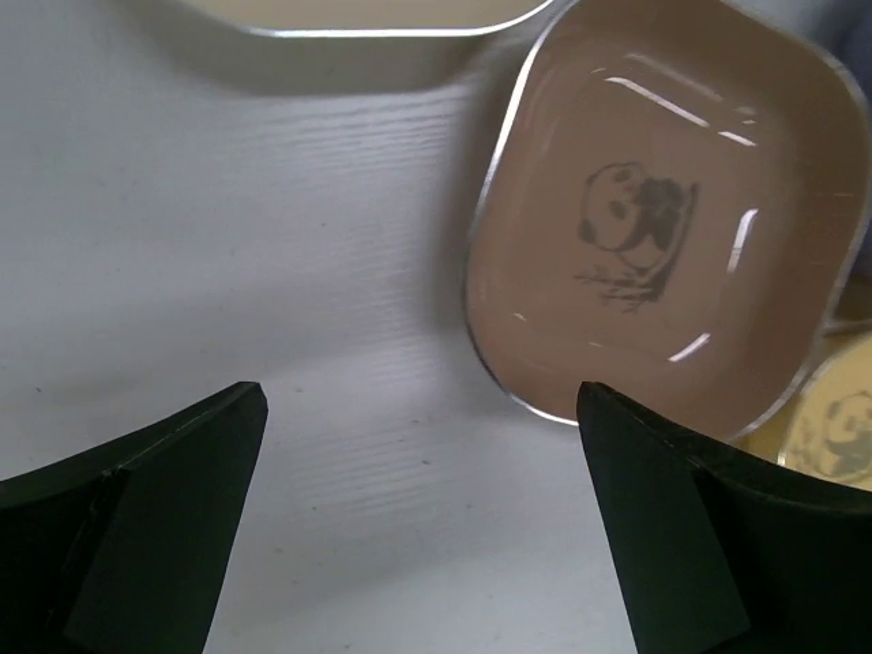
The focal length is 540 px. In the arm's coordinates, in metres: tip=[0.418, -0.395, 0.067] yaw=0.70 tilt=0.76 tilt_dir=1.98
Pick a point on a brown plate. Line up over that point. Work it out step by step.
Brown plate: pixel (666, 230)
Going straight down, the gripper lands at: (391, 359)
Error right in the picture ≈ 0.110 m
Error up in the picture ≈ 0.046 m
Picture right, in the arm's axes = (cos(yaw), sin(yaw)) = (cos(0.70), sin(0.70)) = (0.765, 0.644)
Picture up, in the arm's axes = (-sin(yaw), cos(yaw)) = (-0.644, 0.765)
Move = error right * picture right + error up * picture up = 0.110 * (0.765, 0.644) + 0.046 * (-0.644, 0.765) = (0.055, 0.106) m
Target = tip + move = (0.418, -0.395) + (0.055, 0.106) = (0.473, -0.289) m
Length of the move = sqrt(0.055^2 + 0.106^2) = 0.119 m
Already lined up (within 0.02 m)? 0.119 >= 0.02, so no
